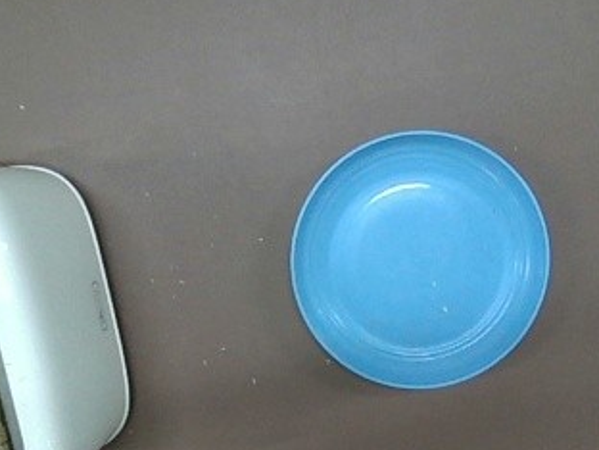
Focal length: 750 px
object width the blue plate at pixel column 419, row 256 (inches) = 7.9
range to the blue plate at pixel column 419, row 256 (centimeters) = 59.0
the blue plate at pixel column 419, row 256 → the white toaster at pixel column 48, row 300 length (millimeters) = 280
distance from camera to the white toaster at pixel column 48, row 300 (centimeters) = 47.5
